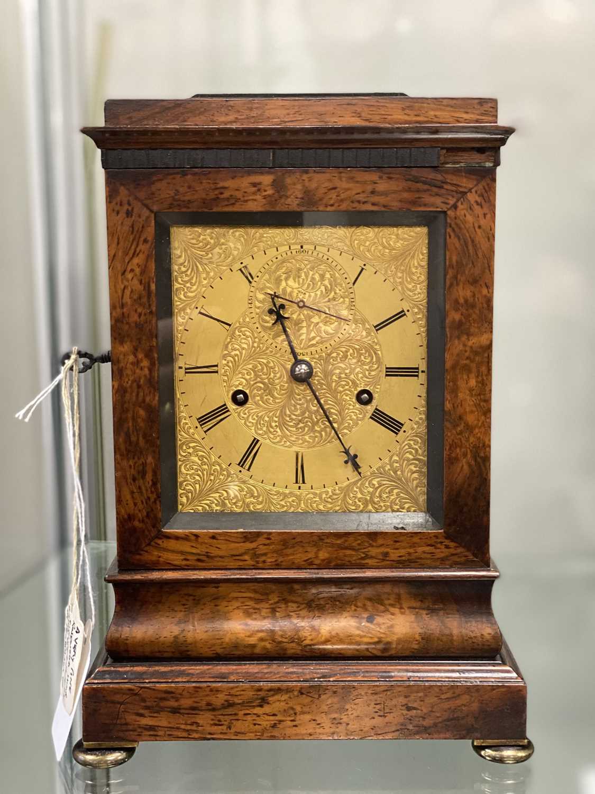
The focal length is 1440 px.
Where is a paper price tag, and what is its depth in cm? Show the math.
Pixel: (71, 671)
Edges: (60, 759), (75, 591)
Span in pixels = √((75 - 60)² + (759 - 591)²) = 169 px
Real span ≈ 7.3 cm
Distance from the camera = focal length × real span / span in pixels = 1440 × 7.3 / 169 = 62.2 cm
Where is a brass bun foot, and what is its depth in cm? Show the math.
Pixel: (101, 755)
Edges: (72, 754), (133, 754)
Span in pixels = 133 - 72 = 61 px
Real span ≈ 2.6 cm
Distance from the camera = focal length × real span / span in pixels = 1440 × 2.6 / 61 = 61.4 cm
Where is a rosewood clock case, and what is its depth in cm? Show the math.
Pixel: (305, 571)
Edges: (301, 99), (305, 738)
Span in pixels = √((305 - 301)² + (738 - 99)²) = 639 px
Real span ≈ 27.1 cm
Distance from the camera = focal length × real span / span in pixels = 1440 × 27.1 / 639 = 61.1 cm
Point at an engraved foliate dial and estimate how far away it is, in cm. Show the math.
Pixel: (301, 369)
Edges: (291, 228), (310, 510)
Span in pixels = √((310 - 291)² + (510 - 228)²) = 283 px
Real span ≈ 12.2 cm
Distance from the camera = focal length × real span / span in pixels = 1440 × 12.2 / 283 = 62.1 cm
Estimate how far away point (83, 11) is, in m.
0.812
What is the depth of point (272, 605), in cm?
62.3
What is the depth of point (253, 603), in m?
0.623
